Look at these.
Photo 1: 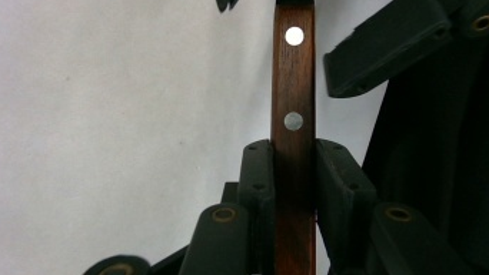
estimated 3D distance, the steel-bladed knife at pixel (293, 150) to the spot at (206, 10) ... 9.2 cm
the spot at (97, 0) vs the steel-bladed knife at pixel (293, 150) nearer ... the steel-bladed knife at pixel (293, 150)
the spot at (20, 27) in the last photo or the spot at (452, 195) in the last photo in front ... the spot at (20, 27) in the last photo
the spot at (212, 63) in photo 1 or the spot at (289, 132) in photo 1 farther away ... the spot at (212, 63) in photo 1
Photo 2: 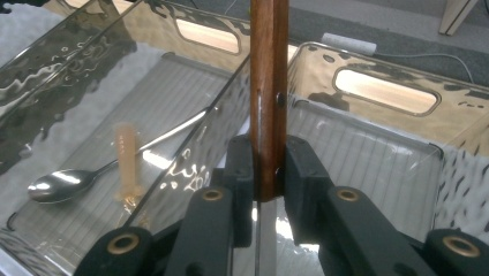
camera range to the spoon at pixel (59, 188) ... 22.4 cm
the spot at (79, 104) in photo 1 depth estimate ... 14.3 cm
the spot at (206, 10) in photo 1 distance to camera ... 14.7 cm
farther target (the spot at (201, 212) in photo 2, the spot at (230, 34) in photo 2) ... the spot at (230, 34) in photo 2
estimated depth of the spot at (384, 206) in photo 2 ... 21.3 cm
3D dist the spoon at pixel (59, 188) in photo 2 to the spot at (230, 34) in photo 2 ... 21.8 cm
